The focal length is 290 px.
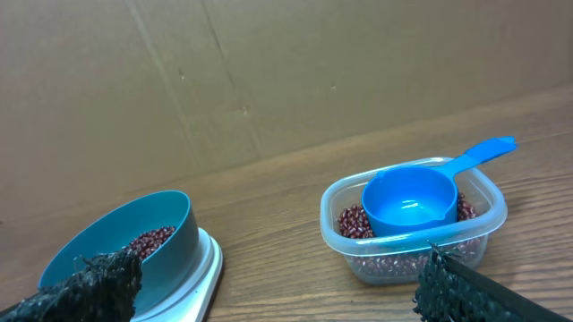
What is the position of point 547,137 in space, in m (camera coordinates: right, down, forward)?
(0.374, -0.032, 0.409)

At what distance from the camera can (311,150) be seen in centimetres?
61.9

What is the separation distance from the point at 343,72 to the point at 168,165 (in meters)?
0.453

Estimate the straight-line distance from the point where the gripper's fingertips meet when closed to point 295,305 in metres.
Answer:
0.232

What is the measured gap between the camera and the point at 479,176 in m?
0.271

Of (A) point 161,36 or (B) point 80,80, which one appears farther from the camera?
(B) point 80,80

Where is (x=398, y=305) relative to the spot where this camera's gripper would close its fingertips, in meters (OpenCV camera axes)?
(0.105, 0.098, 0.168)

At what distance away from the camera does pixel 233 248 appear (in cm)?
41.0

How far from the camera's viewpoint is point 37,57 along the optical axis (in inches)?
24.05

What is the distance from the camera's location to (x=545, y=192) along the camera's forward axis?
32.2 centimetres

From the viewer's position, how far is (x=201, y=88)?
60.6 centimetres

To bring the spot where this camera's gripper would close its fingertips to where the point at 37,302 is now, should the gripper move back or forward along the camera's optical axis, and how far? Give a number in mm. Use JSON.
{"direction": "back", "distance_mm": 36}

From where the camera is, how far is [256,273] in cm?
35.4

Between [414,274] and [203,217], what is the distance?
1.173 ft

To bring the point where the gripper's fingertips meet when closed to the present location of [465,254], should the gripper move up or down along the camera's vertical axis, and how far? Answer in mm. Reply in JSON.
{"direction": "down", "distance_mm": 48}

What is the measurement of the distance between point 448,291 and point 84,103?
30.27 inches

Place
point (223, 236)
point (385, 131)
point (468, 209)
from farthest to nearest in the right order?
1. point (385, 131)
2. point (223, 236)
3. point (468, 209)

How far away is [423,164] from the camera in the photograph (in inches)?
12.61

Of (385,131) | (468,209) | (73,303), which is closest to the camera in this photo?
(73,303)

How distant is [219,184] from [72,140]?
1.303 feet

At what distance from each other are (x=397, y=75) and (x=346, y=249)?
419 mm

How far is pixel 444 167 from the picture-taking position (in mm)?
292

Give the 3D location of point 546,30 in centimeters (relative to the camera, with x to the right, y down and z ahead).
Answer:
(45.6, -22.4, 50.1)

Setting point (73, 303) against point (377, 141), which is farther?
point (377, 141)

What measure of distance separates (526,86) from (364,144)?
32.0 cm

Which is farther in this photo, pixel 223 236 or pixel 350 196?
pixel 223 236

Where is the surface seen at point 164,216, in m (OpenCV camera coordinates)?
(-0.167, 0.079, 0.403)
